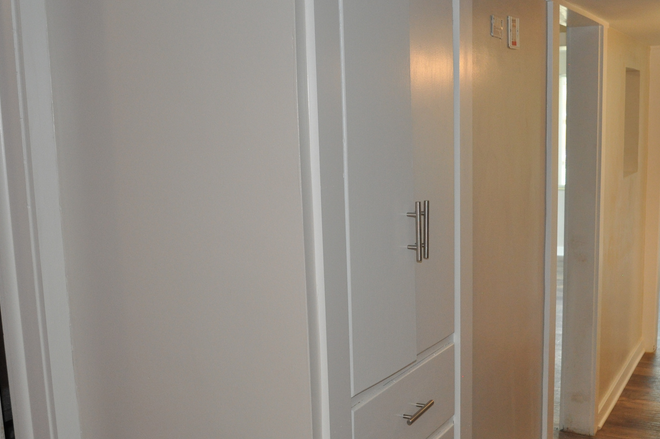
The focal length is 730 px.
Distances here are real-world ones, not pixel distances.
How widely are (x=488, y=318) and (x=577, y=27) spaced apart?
6.31 ft

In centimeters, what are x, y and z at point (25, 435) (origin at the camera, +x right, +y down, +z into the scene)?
(-76, 54, 181)

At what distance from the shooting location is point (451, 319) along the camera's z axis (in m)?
2.17

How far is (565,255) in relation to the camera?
3921mm

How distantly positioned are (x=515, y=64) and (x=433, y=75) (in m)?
0.77

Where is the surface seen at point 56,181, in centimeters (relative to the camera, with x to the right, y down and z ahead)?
(-66, -9, 178)

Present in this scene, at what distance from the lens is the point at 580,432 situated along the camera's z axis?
4.01 m

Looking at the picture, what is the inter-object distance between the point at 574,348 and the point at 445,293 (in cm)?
217

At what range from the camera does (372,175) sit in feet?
5.58

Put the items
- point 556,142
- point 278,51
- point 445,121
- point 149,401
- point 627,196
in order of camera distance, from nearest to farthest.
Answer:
1. point 278,51
2. point 149,401
3. point 445,121
4. point 556,142
5. point 627,196

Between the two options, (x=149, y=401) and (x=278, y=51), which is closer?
(x=278, y=51)

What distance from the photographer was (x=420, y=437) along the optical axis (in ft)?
6.56

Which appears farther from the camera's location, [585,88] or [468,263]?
[585,88]

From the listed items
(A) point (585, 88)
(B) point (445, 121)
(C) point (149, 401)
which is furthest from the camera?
(A) point (585, 88)

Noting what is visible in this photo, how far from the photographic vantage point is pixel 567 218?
12.9 feet

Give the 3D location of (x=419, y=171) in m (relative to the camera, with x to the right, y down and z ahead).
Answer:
(0.23, -0.13, 1.92)

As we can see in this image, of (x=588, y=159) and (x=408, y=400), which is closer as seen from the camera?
(x=408, y=400)

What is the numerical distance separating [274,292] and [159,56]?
1.85 ft

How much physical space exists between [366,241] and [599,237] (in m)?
2.60

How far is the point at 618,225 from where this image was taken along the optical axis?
440 centimetres

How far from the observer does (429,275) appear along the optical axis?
2.00m

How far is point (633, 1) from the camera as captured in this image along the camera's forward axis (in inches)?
124

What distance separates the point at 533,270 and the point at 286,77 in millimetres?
1789
